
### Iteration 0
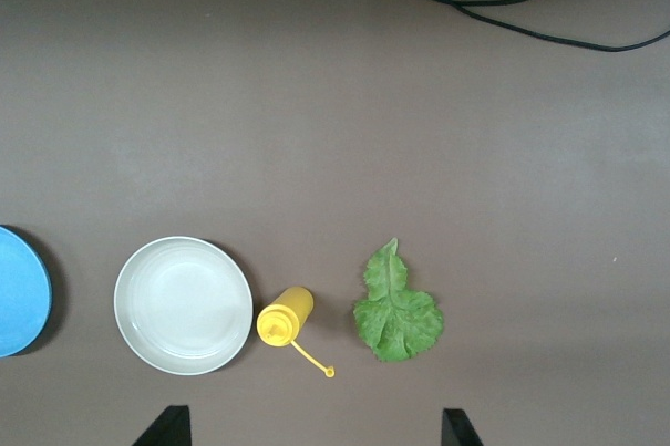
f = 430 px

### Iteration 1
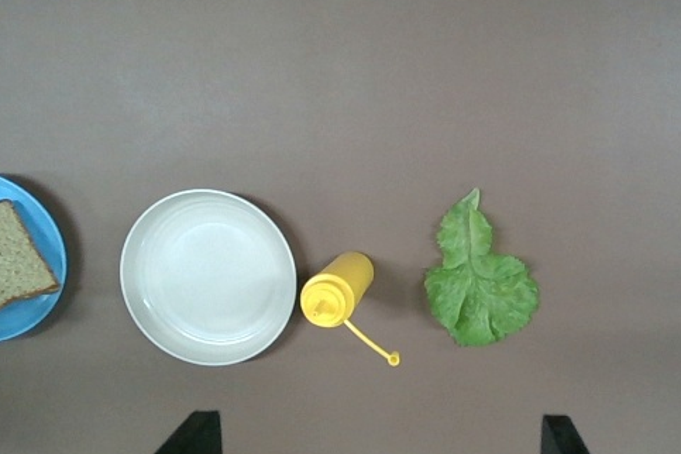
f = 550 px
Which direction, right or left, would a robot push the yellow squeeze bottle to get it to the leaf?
right
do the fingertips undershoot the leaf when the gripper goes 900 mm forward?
no
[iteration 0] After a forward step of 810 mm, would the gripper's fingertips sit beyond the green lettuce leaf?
yes
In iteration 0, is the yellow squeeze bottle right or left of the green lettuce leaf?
left
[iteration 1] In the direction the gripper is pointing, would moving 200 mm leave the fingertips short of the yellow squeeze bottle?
yes
